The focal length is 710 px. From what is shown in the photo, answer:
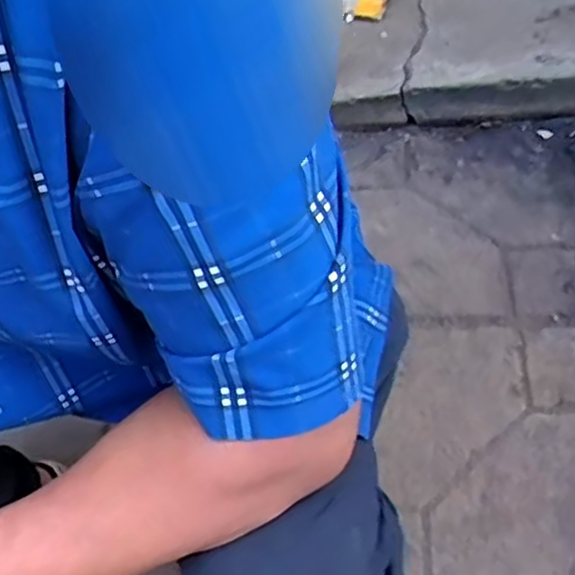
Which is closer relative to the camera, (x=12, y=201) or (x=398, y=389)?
(x=12, y=201)

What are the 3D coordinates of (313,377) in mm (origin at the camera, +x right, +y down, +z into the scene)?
(12, 44, 350)

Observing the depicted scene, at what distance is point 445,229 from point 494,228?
7.5 centimetres

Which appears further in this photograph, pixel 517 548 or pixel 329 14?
pixel 517 548

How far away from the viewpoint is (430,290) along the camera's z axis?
3.575 ft

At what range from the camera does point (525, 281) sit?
107.3 centimetres

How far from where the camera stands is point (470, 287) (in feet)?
3.530

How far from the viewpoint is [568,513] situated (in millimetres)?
867

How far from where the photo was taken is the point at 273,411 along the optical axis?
0.356m

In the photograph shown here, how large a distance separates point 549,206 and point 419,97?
11.47 inches

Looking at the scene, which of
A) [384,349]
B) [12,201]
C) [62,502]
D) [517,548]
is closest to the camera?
[12,201]

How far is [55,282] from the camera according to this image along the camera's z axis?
13.19 inches

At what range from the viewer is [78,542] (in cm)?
37.9

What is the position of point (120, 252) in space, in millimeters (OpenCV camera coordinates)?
(-75, -16, 315)

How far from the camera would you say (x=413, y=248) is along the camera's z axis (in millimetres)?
1147

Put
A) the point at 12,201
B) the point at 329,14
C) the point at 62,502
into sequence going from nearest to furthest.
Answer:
the point at 12,201
the point at 62,502
the point at 329,14

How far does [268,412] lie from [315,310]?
65 millimetres

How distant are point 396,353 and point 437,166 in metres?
0.803

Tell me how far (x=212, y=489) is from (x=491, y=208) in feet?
3.000

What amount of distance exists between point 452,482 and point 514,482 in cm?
7.2

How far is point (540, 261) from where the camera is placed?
1106 mm

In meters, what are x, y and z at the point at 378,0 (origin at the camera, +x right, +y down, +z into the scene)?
(0.175, -0.554, 1.371)
